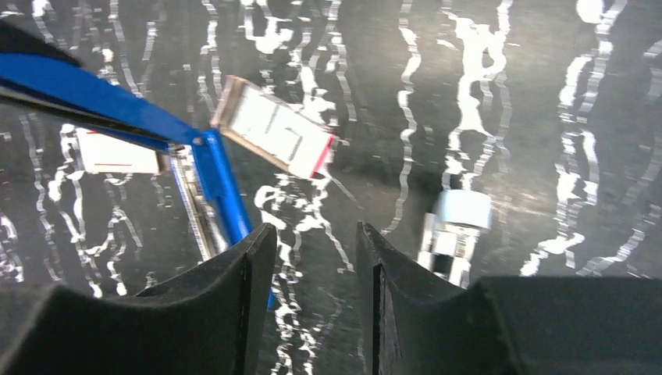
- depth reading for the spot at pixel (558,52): 7.2 in.
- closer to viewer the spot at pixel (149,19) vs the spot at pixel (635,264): The spot at pixel (635,264).
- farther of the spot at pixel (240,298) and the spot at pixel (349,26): The spot at pixel (349,26).
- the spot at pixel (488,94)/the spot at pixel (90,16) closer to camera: The spot at pixel (488,94).
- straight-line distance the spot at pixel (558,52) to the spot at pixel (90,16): 12.4 in.
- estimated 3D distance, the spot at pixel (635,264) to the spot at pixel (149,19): 14.1 in.
